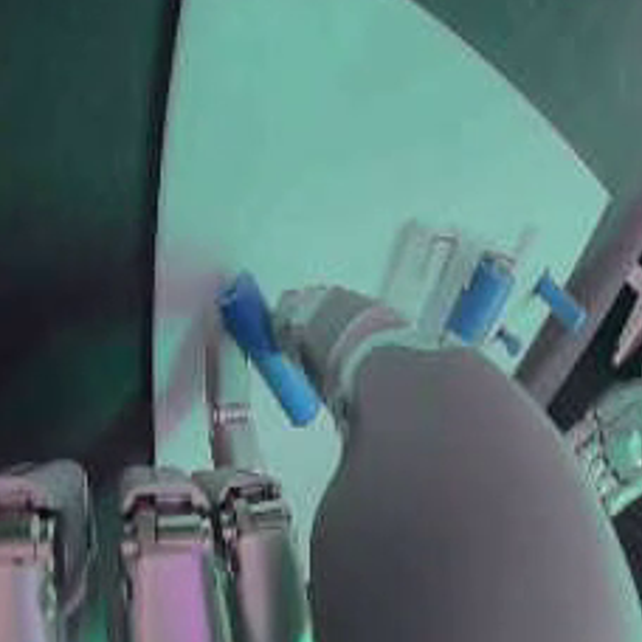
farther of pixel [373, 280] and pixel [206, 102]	pixel [373, 280]
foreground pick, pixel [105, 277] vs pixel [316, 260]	pixel [105, 277]
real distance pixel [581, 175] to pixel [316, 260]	0.24 m
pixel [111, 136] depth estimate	0.09 m
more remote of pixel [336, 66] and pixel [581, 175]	pixel [581, 175]
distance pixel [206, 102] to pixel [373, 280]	0.10 m
